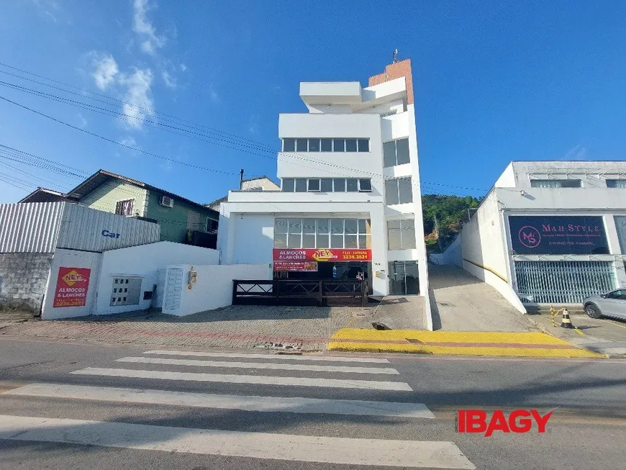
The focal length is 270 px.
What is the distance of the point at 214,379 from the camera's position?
17.8ft

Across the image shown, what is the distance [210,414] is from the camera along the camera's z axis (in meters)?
3.95

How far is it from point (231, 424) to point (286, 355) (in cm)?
444

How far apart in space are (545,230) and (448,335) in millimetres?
10489

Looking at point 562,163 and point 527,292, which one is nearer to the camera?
point 527,292

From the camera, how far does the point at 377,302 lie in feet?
55.7

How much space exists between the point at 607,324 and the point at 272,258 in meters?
18.6

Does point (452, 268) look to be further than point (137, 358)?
Yes

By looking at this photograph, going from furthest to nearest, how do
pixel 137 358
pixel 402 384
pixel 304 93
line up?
pixel 304 93, pixel 137 358, pixel 402 384

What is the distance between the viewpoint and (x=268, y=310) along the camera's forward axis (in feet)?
49.2

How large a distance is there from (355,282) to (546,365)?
10.6 metres

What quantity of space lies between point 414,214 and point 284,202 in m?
10.1

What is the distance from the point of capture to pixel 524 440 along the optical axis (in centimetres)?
348

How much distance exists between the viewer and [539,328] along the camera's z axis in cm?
1200

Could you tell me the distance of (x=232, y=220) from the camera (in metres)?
21.5

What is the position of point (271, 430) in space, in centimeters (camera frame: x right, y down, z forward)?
(-53, 252, 353)

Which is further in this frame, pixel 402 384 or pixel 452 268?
pixel 452 268

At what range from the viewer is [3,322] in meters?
10.5

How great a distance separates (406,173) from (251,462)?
72.9 ft

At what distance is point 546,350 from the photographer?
29.6 ft

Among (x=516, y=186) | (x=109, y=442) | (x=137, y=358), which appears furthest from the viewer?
(x=516, y=186)

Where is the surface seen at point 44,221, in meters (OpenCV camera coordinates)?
(-11.91, -0.61, 12.17)

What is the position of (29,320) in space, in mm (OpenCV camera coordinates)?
(-11390, 3436, 10992)
